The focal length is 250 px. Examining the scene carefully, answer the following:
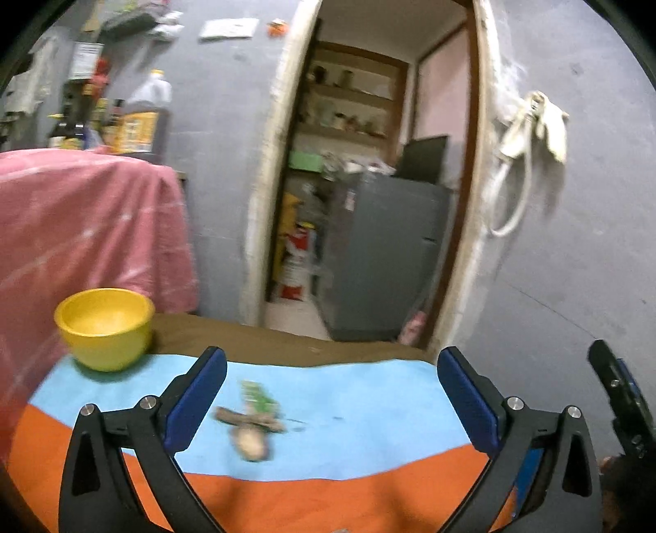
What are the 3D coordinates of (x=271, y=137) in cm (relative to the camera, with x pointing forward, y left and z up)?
(59.8, 15.8, 37.7)

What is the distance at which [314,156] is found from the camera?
5.464 ft

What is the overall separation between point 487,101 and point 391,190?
23.29 inches

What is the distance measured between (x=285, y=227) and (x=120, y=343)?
145.7 centimetres

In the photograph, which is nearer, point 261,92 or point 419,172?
point 261,92

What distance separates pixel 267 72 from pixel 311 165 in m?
1.168

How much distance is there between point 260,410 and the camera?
20.2 centimetres

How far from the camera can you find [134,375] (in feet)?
0.686

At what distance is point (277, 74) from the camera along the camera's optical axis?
532mm

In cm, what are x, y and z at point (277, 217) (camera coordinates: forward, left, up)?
(149.7, 32.1, 35.9)

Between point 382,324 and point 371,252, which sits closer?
point 371,252

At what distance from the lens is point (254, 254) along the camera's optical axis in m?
0.697

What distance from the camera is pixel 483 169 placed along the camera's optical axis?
0.708m

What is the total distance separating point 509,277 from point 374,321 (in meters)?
0.715

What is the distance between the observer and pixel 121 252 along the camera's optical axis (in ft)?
1.080

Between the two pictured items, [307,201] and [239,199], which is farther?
[307,201]

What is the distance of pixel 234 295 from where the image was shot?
28.35 inches

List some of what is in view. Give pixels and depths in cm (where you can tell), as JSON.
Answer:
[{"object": "orange band", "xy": [328, 500]}, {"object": "table cloth", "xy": [369, 410], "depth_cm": 24.1}, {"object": "yellow bowl", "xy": [105, 326]}, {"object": "pink-covered stand", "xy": [82, 230]}, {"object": "doorway", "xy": [369, 185], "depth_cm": 102.4}]
